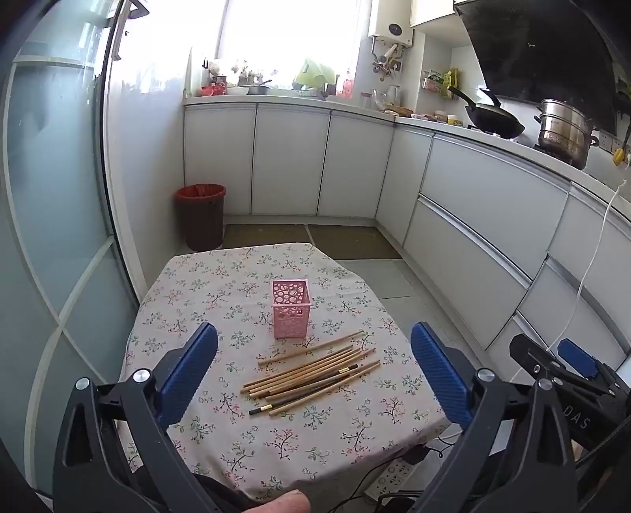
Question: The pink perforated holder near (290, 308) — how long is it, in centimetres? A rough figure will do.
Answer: 12

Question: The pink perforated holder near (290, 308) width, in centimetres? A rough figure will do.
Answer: 7

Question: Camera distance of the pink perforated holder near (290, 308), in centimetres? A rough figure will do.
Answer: 44

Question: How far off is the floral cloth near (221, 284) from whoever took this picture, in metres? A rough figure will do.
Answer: 0.59

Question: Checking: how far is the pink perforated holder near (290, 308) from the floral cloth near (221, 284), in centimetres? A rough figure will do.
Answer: 25

